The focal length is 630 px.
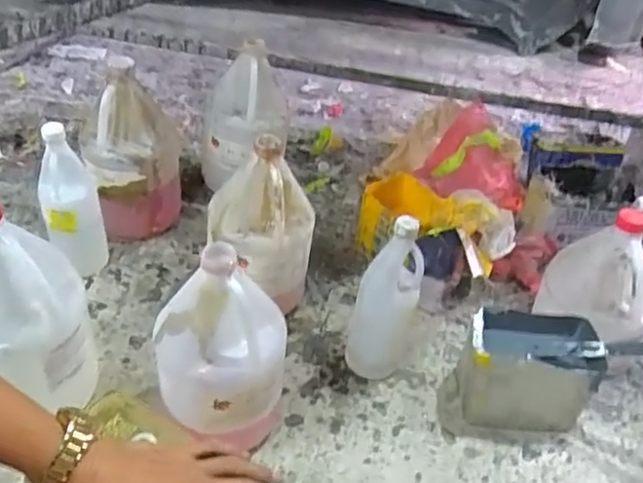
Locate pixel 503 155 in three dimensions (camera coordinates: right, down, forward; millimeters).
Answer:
(356, -169, 1232)

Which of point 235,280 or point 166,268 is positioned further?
point 166,268

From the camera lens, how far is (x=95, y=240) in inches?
39.72

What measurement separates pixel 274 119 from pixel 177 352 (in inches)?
21.25

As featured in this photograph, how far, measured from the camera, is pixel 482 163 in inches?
47.56

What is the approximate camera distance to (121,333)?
3.072 ft

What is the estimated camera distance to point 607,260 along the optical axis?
90.8 cm

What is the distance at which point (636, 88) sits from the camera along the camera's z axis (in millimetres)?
1659

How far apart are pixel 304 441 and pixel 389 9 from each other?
1397 mm

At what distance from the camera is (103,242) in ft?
3.360

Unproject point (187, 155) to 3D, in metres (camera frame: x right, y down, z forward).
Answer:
(-0.275, -0.177, 1.290)

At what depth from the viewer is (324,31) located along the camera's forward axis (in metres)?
1.816

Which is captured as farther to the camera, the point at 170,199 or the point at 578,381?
the point at 170,199

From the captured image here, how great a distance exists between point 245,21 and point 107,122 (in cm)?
92.4

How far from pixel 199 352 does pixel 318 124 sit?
0.827 meters

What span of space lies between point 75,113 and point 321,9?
32.11 inches

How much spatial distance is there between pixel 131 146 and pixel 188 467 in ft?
2.009

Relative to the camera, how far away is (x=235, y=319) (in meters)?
0.693

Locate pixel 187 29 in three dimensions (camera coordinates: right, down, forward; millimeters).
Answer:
(-374, -592, 1754)

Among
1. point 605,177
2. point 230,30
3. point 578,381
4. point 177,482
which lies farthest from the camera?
point 230,30

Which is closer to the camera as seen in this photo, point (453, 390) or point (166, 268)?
point (453, 390)

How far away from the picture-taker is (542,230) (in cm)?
112.0

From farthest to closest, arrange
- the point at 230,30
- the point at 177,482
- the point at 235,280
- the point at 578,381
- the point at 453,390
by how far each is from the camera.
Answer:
the point at 230,30, the point at 453,390, the point at 578,381, the point at 235,280, the point at 177,482
